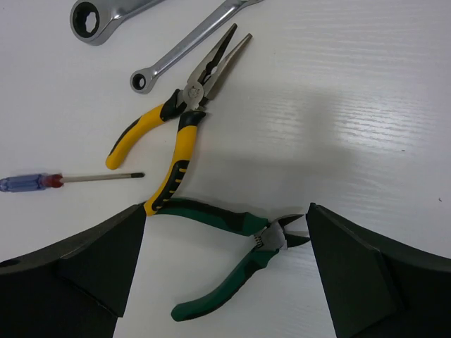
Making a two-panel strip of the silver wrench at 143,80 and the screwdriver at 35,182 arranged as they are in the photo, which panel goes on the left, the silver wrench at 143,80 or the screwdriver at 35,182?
the screwdriver
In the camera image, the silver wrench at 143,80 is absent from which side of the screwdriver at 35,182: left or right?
left
